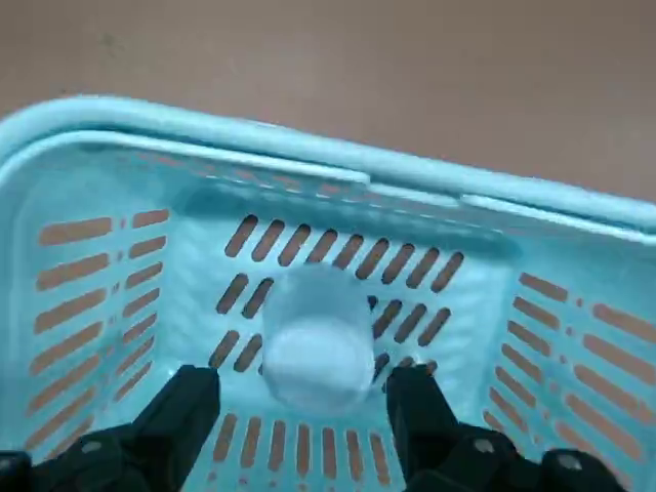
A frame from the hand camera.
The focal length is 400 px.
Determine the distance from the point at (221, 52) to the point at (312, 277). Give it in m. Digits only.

0.154

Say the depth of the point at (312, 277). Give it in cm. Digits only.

25.8

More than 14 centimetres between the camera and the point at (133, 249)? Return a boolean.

True

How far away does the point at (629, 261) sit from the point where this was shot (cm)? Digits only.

17.7

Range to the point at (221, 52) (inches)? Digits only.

9.9

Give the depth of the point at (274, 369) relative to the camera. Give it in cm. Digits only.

19.9

